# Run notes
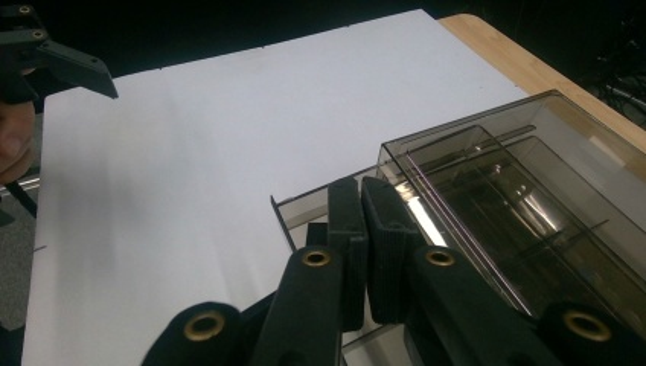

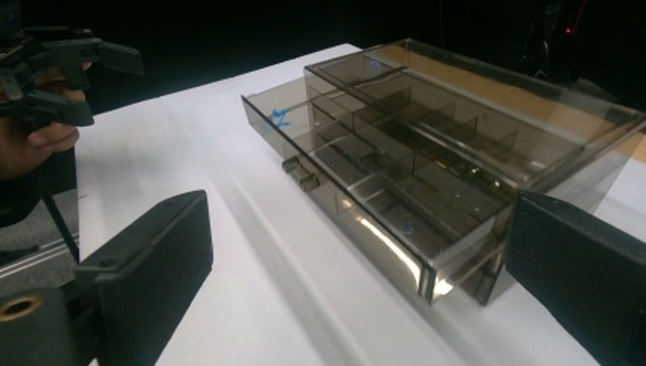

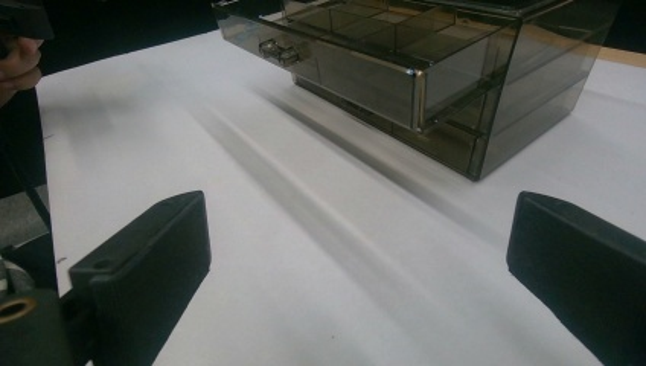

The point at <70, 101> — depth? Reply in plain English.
The camera is 39.7 cm from the point at <70, 101>.
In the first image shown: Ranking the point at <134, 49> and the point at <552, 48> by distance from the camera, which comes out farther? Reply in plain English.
It would be the point at <552, 48>.
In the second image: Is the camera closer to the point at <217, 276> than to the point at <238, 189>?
Yes.
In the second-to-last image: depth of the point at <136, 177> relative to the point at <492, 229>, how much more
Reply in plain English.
I'd say 20.9 cm.
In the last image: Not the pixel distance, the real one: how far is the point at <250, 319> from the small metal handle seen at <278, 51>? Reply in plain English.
That's roughly 16.2 cm.
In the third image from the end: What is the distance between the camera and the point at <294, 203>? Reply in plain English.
Estimated at 17.2 cm.
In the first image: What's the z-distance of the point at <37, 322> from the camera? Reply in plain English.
Estimated at 22.6 cm.
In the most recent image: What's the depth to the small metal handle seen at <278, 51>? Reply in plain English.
Maybe 21.4 cm.
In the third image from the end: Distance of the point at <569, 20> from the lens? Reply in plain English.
118.6 cm, roughly.
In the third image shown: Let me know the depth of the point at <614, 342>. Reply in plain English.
6.5 cm, roughly.
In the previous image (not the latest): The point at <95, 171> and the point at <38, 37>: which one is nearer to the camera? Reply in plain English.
The point at <38, 37> is closest.
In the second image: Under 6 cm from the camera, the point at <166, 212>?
No.
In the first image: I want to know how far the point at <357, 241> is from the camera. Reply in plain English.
Close to 7.4 cm.
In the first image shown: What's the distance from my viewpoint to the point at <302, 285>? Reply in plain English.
Approximately 6.1 cm.
